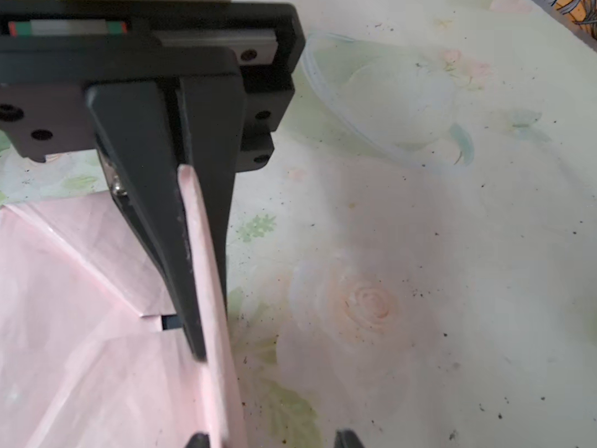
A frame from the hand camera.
- straight-line distance the spot at (x=192, y=33) to the spot at (x=531, y=278) (centimetres): 27.4
- estimated depth of the spot at (x=531, y=278) (centimetres): 27.9
- camera depth of the spot at (x=211, y=52) (centimetres): 11.5
- Euclidean distance the spot at (x=487, y=410) to the spot at (x=348, y=303) (centimetres): 10.2
